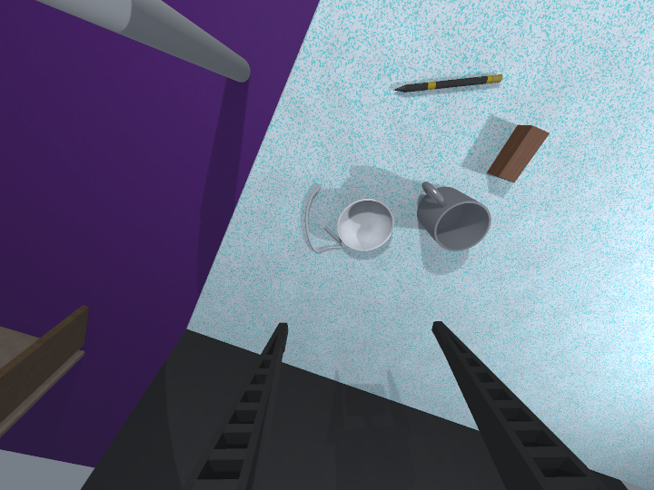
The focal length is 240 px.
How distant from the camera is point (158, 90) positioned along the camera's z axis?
1.06 meters

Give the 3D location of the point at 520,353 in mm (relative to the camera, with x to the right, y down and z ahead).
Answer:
(481, 269, 591)

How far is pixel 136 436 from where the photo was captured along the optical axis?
0.43 m

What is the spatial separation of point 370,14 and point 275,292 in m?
0.46

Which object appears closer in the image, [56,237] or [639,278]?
[639,278]

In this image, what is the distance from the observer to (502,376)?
634mm

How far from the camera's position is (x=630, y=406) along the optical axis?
70.3cm

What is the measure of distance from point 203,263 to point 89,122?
85.8 cm

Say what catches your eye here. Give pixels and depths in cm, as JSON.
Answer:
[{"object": "pen", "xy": [450, 83], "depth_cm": 31.9}, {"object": "bowl", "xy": [365, 224], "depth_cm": 42.1}, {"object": "block", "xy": [518, 152], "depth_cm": 34.1}, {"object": "mug", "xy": [457, 221], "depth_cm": 41.5}]

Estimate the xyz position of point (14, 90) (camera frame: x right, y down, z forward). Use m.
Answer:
(-1.386, -0.688, 1.059)

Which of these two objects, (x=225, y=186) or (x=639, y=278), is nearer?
(x=639, y=278)

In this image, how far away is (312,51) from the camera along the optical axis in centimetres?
31.0

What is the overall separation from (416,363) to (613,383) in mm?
560

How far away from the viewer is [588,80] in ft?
1.07

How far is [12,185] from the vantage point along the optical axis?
4.130 feet

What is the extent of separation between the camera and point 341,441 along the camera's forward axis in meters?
0.61

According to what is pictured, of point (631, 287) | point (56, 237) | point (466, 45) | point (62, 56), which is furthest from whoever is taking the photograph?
point (56, 237)

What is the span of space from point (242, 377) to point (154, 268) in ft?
4.16
